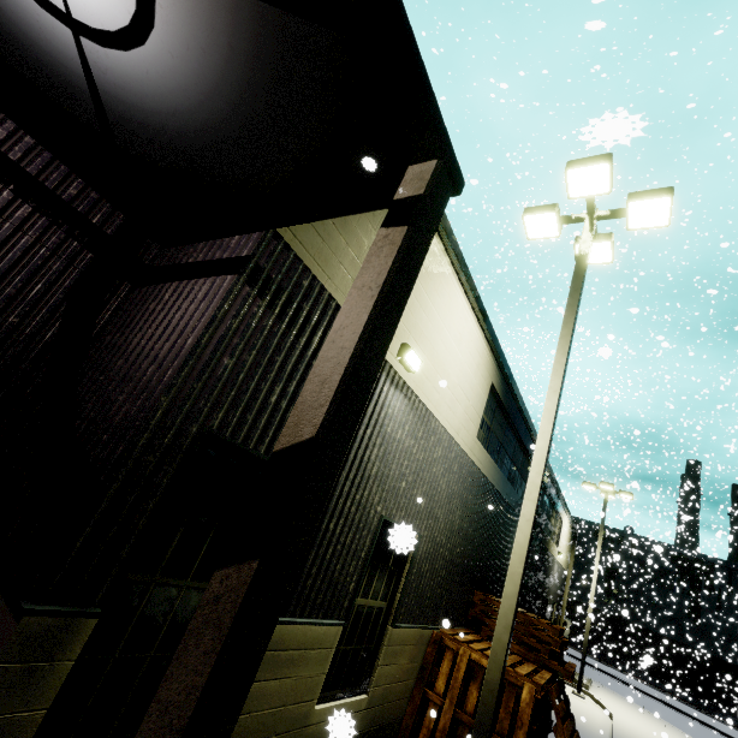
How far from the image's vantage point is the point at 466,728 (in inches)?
272

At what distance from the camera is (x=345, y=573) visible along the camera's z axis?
5.33 meters

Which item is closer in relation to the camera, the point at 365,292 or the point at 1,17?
the point at 365,292

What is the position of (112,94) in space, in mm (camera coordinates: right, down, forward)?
(-1935, -2071, 2834)

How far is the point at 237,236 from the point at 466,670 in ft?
28.0

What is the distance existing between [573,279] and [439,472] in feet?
14.2

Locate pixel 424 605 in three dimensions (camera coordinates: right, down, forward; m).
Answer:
(1.08, 4.59, 7.58)

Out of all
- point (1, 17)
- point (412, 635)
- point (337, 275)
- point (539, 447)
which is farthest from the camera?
point (412, 635)

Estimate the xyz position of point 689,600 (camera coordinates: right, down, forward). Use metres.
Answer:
(39.65, 28.63, 48.78)

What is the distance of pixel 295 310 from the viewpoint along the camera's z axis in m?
4.11

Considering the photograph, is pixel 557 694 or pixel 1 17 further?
pixel 557 694

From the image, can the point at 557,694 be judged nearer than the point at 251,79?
No

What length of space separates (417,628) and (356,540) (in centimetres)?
321

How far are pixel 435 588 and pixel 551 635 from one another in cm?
323

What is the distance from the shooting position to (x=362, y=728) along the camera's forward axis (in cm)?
611

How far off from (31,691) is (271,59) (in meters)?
4.29

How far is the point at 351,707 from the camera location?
5794 millimetres

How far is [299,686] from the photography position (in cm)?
479

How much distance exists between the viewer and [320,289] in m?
4.38

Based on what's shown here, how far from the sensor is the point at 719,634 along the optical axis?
4627 cm

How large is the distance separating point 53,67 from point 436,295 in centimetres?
537

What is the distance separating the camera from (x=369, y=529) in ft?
18.8

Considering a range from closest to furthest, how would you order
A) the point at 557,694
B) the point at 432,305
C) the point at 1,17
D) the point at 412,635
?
1. the point at 1,17
2. the point at 432,305
3. the point at 412,635
4. the point at 557,694
